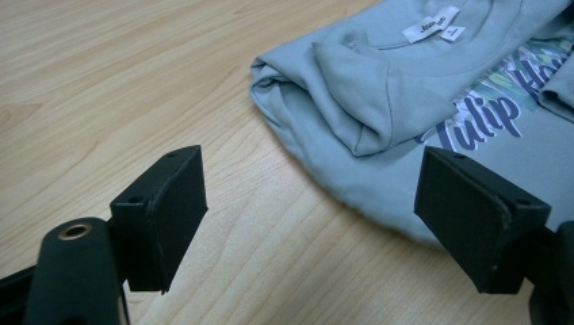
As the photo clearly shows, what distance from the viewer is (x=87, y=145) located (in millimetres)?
194

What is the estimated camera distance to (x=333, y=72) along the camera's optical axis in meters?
0.182

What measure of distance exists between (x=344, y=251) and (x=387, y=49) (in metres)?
0.161

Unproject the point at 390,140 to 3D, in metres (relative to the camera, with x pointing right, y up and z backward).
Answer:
(0.060, 0.013, -0.171)

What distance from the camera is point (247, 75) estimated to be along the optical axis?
0.747 feet

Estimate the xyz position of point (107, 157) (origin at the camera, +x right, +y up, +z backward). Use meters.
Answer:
(-0.116, 0.003, -0.188)

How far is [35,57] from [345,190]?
0.275 metres

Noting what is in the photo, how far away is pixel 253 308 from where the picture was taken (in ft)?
0.462

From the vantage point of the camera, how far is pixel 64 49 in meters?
0.249

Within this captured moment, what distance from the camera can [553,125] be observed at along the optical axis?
0.640ft

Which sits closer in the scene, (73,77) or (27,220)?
(27,220)

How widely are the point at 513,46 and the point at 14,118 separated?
1.216 feet

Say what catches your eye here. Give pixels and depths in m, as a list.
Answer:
- T-shirt (408, 102): 0.184 m

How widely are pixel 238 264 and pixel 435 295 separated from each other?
3.86 inches

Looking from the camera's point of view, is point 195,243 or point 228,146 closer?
point 195,243

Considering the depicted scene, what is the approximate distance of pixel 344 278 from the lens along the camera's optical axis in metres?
0.147

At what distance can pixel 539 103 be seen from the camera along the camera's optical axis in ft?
0.673

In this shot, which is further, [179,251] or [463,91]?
[463,91]
